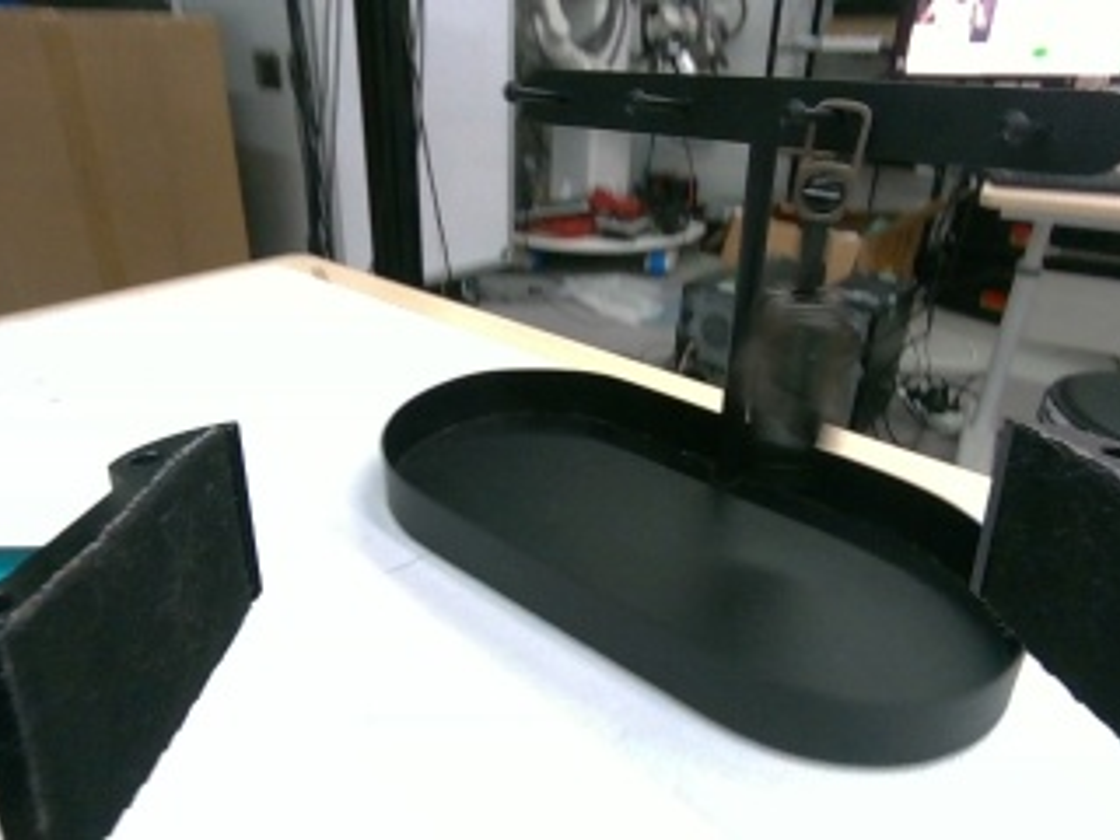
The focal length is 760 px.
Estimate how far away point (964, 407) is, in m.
1.924
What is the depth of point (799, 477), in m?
0.373
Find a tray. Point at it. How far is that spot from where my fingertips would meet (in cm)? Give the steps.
Where the fingertips would meet: pixel (591, 477), depth ≈ 11.2 cm
Tray: pixel (761, 586), depth ≈ 32.4 cm
Ahead = object depth - fingertip depth = 32.4 - 11.2 = 21.2 cm
Right of the fingertips ≈ 9.0 cm
Down from the fingertips ≈ 6.2 cm
Distance = √(ahead² + right² + down²) = √(21.2² + 9.0² + 6.2²) = 23.9 cm
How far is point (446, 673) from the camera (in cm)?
27.8
